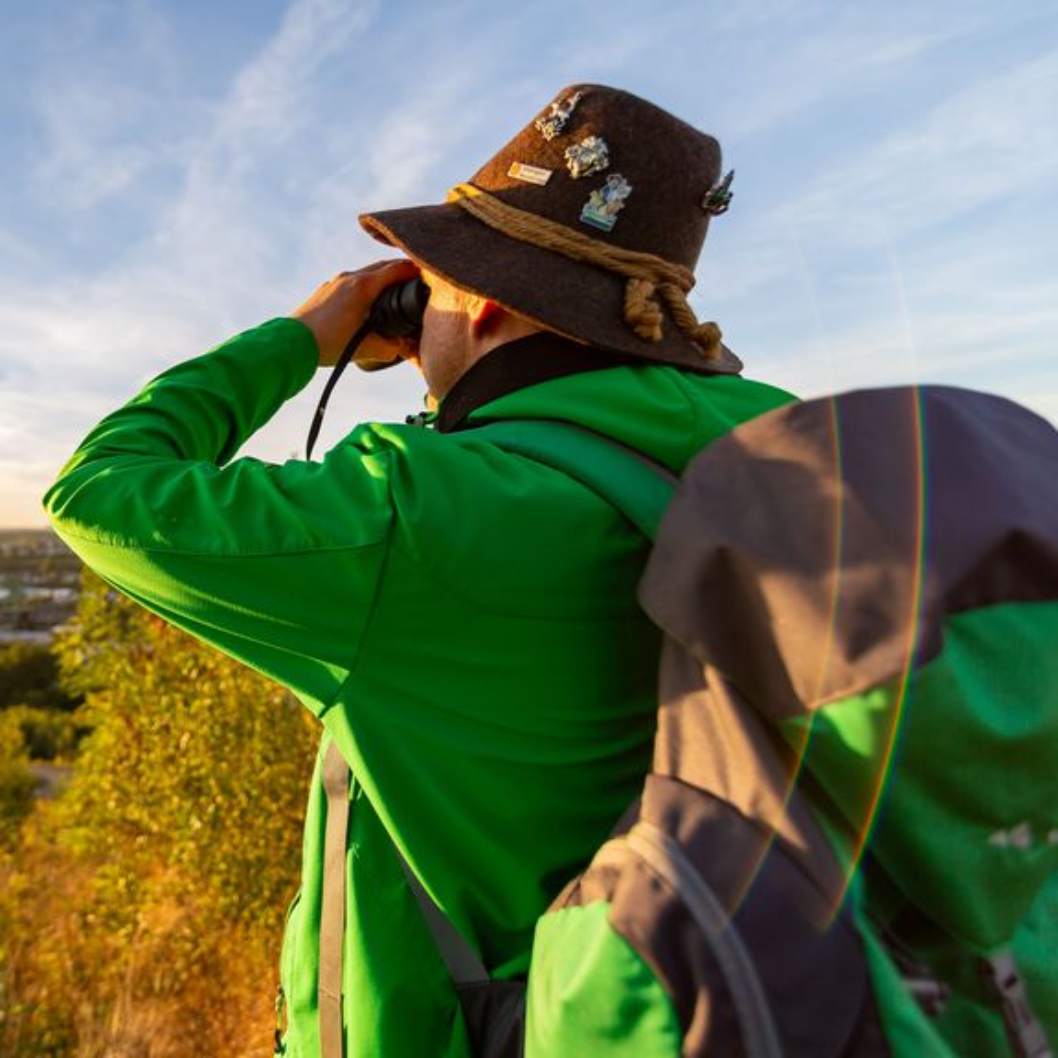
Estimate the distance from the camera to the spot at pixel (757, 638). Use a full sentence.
The camera is separated from the spot at pixel (757, 638) by 95.7 cm.
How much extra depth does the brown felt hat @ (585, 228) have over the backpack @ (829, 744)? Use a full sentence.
Seen from the camera, the brown felt hat @ (585, 228) lies further off than the backpack @ (829, 744) by about 29.9 cm.
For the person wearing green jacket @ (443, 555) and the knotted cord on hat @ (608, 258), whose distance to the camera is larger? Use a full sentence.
From the camera's viewpoint, the farther of the person wearing green jacket @ (443, 555) and the knotted cord on hat @ (608, 258) is the knotted cord on hat.
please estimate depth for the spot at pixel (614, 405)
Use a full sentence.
The spot at pixel (614, 405) lies at roughly 112.5 cm from the camera.
